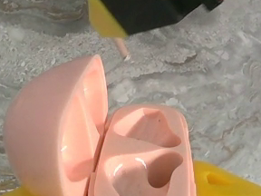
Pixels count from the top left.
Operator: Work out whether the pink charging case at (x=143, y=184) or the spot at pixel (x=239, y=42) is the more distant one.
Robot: spot at pixel (x=239, y=42)
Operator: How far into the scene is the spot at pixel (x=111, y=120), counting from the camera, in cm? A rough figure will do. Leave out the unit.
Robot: 9
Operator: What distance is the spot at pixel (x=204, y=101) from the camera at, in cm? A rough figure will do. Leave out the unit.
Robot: 31
